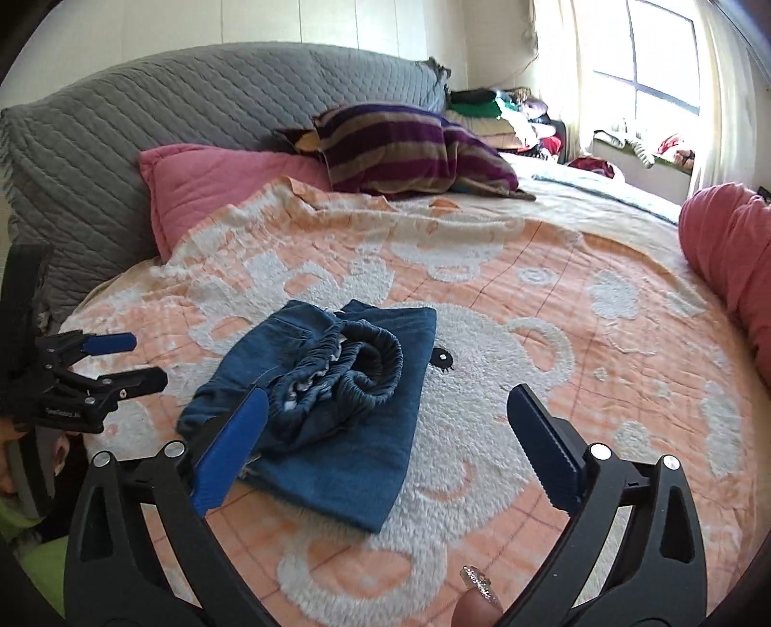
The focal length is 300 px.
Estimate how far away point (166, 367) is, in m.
0.290
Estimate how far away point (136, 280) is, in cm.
44.9
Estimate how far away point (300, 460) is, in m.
0.189
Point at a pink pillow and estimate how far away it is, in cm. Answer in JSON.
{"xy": [217, 188], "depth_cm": 55.1}
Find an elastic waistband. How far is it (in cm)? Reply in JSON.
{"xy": [366, 357], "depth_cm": 24.3}
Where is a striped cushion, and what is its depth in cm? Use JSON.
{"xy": [400, 145], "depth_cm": 63.7}
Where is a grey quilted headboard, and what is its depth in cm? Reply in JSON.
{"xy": [193, 97], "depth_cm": 52.9}
